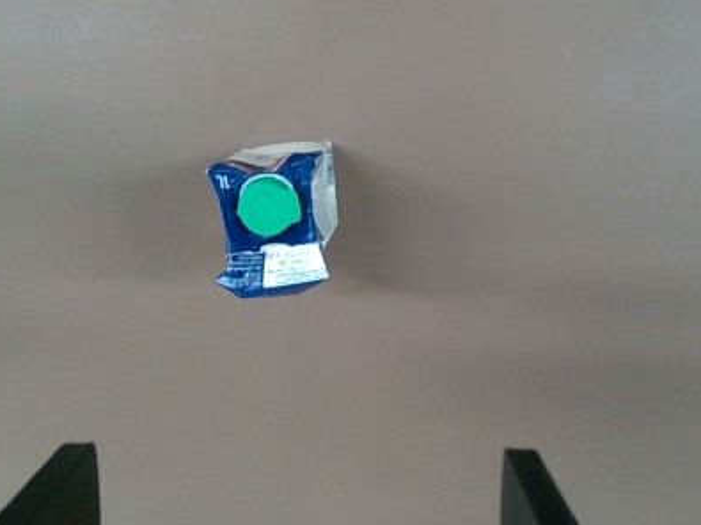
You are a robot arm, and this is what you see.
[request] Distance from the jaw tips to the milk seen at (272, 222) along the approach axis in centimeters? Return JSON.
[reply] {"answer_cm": 21.4}
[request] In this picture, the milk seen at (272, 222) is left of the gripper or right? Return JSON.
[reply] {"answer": "left"}
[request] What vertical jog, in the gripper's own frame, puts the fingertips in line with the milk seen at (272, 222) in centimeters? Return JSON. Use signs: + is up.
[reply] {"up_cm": 3.2}
